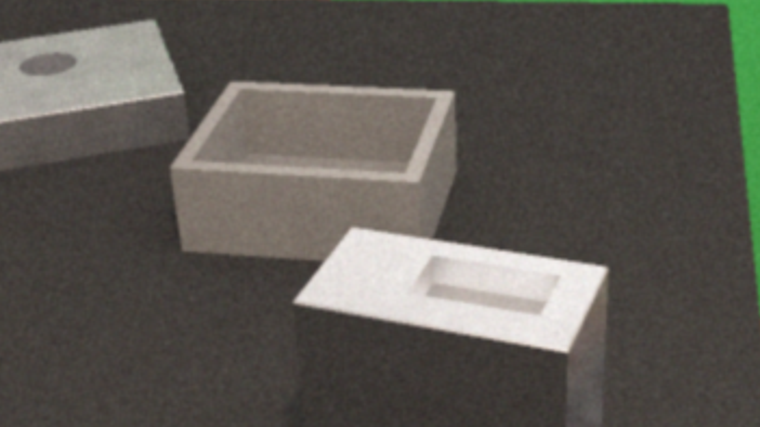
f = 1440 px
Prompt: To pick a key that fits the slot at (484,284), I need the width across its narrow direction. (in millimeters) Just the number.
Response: 18

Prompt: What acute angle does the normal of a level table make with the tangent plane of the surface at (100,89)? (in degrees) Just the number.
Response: 90

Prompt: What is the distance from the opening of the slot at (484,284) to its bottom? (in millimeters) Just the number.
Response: 8

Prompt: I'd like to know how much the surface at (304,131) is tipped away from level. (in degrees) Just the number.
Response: 90

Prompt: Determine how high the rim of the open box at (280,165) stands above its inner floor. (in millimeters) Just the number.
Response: 26

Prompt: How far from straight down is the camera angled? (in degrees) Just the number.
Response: 60

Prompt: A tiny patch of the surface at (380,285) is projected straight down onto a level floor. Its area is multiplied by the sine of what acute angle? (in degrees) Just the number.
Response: 90

